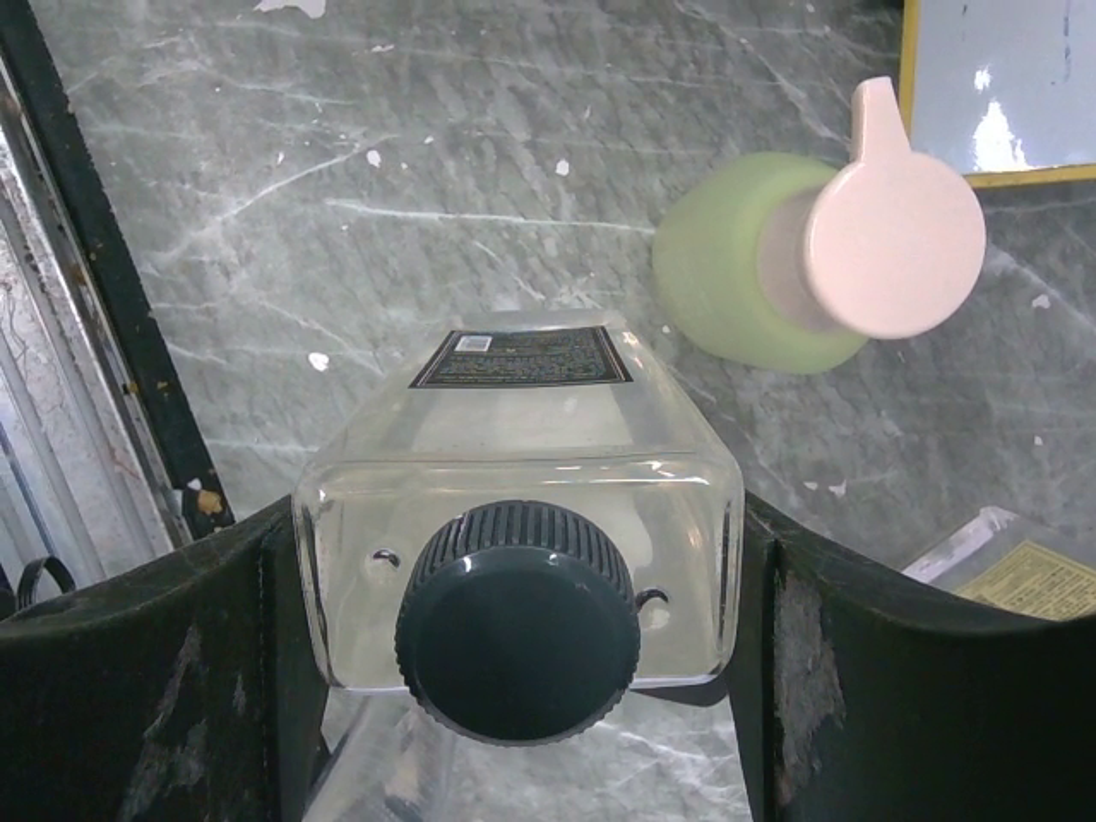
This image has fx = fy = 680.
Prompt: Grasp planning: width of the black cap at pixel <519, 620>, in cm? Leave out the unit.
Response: 3.4

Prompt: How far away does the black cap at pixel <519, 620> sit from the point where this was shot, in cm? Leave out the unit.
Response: 9.3

